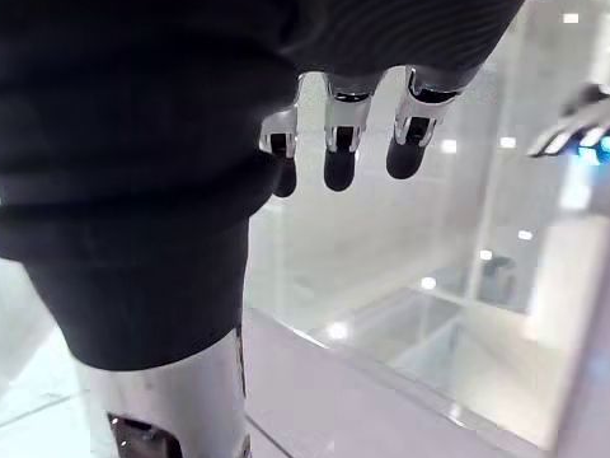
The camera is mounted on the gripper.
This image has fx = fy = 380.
Input: camera distance: the spot at pixel (558, 134) less than the spot at pixel (219, 304)? Write 1 for yes and 0 for no.
Output: 0
Input: Which of the spot at pixel (417, 117) and the spot at pixel (238, 435) is at the greater distance from the camera?
Output: The spot at pixel (417, 117).
Input: Is the spot at pixel (135, 19) farther from the camera than the spot at pixel (168, 420), or is it the other way around?
Output: The spot at pixel (168, 420).
Input: I'm checking: the spot at pixel (51, 134) further than 2.2 centimeters from the camera? Write 1 for yes and 0 for no.
Output: 1
Input: In the actual world, the spot at pixel (238, 435) is how far from the spot at pixel (168, 420) in cm? Round it.
Output: 2 centimeters.
Input: Say how far the spot at pixel (51, 134) is from the spot at pixel (417, 117). [cm] Round it.
Output: 13 centimeters.
Input: What's the 3D distance the spot at pixel (219, 304) to the spot at pixel (558, 134) in cm? Round it.
Output: 26 centimeters.
